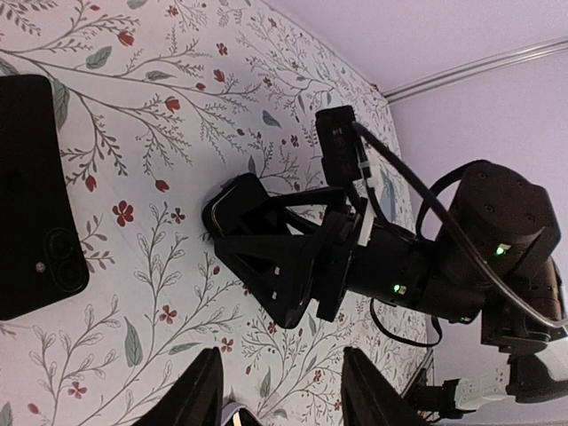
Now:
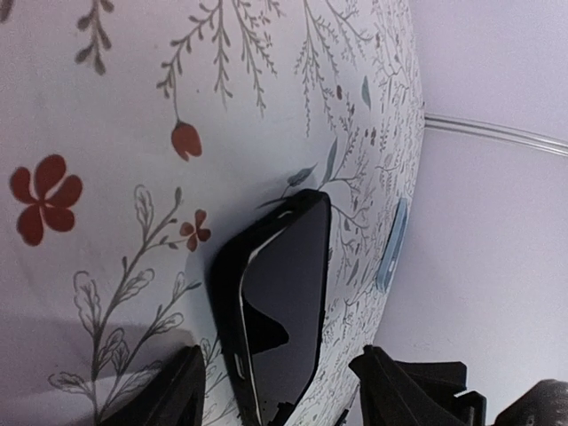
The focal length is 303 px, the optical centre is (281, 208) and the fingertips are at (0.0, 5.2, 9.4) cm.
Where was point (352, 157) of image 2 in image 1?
[274, 160]
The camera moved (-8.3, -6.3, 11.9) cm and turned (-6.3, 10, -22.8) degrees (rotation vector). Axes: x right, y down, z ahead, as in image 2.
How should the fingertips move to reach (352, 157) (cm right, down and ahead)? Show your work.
In image 1: (274, 160)
Lens distortion: small
Without the rotation = (274, 160) rotated by (6.3, -10, 22.8) degrees = (248, 115)
Parallax in x = 248 − 352 = -104 px
Pixels from centre = 248 − 281 = -33 px
Depth = (focal length × move right − pixels from centre × move ahead) / parallax = (303 × (-8.3) − (-33) × 11.9) / (-104) = (-2514.9 − (-392.7)) / (-104) = -2122.2 / (-104) = 20.4 cm
Right of the camera = (x − centre x) × depth / focal length = (352 − 281) × 20.4 / 303 = 4.8 cm
Down from the camera = (y − centre y) × depth / focal length = (157 − 208) × 20.4 / 303 = -3.4 cm
From the fingertips = (right, down, depth) − fingertips = (4.8, -3.4, 20.4) − (0.0, 5.2, 9.4) = (4.8, -8.6, 11.0) cm
Would closing now pinch that exact spot? no
